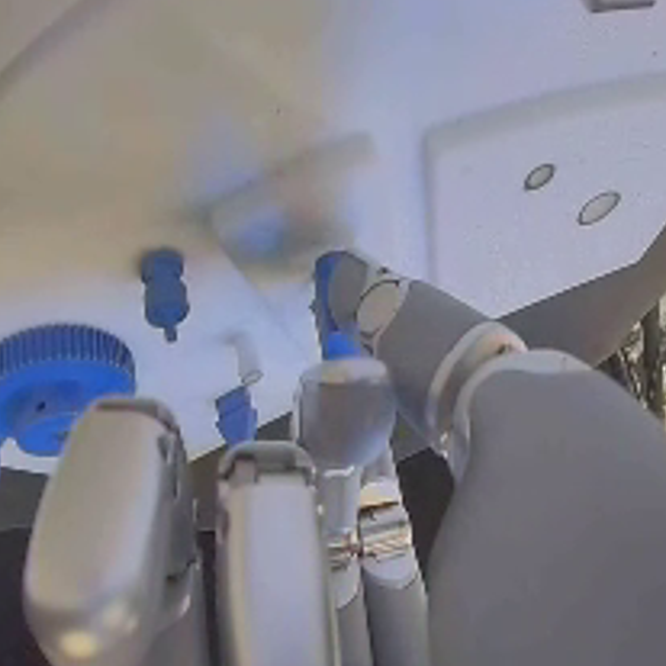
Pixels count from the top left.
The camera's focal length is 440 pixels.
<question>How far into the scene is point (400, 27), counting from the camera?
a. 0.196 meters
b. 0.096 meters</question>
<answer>b</answer>
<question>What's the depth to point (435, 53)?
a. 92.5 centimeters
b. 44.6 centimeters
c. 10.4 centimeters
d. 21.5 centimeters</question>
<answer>c</answer>
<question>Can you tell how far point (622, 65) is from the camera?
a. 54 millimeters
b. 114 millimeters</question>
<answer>b</answer>
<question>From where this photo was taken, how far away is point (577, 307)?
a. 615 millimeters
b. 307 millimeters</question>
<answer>b</answer>
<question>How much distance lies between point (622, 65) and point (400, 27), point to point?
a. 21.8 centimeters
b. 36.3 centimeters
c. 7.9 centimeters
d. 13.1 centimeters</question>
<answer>c</answer>
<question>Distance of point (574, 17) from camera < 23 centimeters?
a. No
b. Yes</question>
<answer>b</answer>
